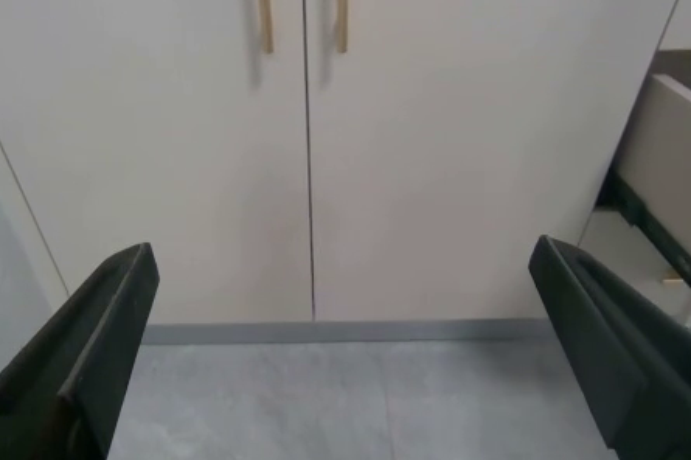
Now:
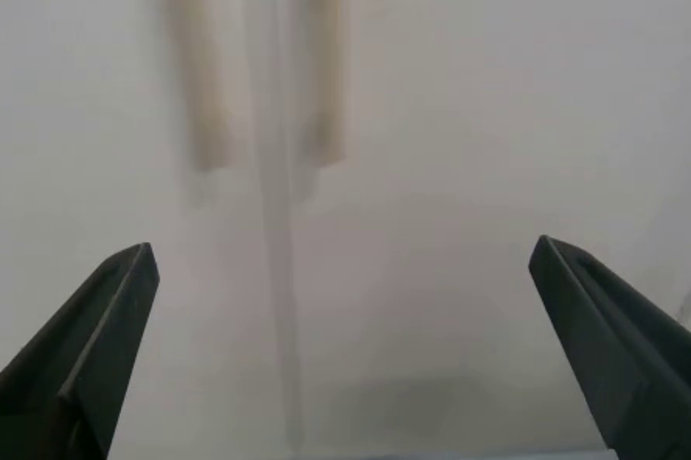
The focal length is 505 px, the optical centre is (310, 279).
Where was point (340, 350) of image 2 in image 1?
[350, 205]
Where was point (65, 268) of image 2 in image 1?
[175, 124]
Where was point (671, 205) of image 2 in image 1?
[572, 97]
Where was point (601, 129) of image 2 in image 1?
[516, 37]
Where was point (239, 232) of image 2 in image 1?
[287, 102]
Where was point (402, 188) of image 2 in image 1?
[391, 74]
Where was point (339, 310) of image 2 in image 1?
[349, 169]
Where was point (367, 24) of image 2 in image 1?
out of view
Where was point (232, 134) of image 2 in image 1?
[287, 31]
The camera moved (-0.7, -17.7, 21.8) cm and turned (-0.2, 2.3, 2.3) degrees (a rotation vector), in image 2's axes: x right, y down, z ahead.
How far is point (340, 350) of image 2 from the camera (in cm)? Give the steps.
In image 1: (350, 205)
Lens distortion: small
Without the rotation = (350, 205) rotated by (0.2, -2.3, -2.3) degrees = (327, 202)
Parallax in y = 202 - 350 = -148 px
Pixels from centre = 202 - 279 = -77 px
Depth = (focal length * move down - pixels from centre * move ahead) / parallax = (505 * (-17.7) - (-77) * 21.8) / (-148) = (-8938.5 - (-1678.6)) / (-148) = -7259.9 / (-148) = 49.1 cm
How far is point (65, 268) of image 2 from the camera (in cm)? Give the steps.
In image 1: (175, 124)
Lens distortion: small
Without the rotation = (175, 124) rotated by (0.2, -2.3, -2.3) degrees = (147, 126)
Parallax in y = 126 - 268 = -142 px
Pixels from centre = 126 - 279 = -153 px
Depth = (focal length * move down - pixels from centre * move ahead) / parallax = (505 * (-17.7) - (-153) * 21.8) / (-142) = (-8938.5 - (-3335.4)) / (-142) = -5603.1 / (-142) = 39.5 cm
